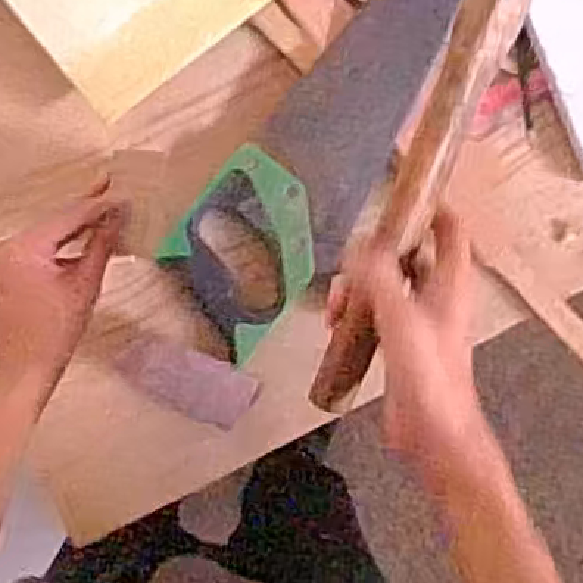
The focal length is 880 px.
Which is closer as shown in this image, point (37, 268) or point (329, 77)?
point (37, 268)

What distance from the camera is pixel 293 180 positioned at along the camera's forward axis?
70.5 centimetres

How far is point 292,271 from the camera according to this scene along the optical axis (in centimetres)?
70.8

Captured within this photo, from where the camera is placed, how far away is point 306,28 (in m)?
0.723

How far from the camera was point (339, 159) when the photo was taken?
0.717 metres

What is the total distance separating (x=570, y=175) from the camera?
74.4cm

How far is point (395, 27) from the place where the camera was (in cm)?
71.1

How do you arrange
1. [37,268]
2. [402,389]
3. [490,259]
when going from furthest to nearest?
[490,259] → [37,268] → [402,389]

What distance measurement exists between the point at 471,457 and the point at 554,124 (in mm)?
376

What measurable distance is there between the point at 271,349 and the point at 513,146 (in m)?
0.258

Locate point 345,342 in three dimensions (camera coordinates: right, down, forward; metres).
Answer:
(0.032, 0.030, 0.542)

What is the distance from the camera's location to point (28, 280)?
576mm

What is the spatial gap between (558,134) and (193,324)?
1.103 ft

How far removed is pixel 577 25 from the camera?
72.6 centimetres

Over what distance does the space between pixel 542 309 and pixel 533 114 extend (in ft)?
0.525

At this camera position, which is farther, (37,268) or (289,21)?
(289,21)

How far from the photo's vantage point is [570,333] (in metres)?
0.745

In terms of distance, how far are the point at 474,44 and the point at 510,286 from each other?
30.0cm

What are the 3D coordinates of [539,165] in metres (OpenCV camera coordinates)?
(0.202, -0.104, 0.741)

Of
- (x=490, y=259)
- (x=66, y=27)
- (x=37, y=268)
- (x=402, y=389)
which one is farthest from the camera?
(x=490, y=259)

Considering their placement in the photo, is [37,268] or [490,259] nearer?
[37,268]

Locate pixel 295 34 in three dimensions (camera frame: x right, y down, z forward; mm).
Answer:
(3, -213, 724)

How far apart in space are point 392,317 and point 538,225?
0.999 ft
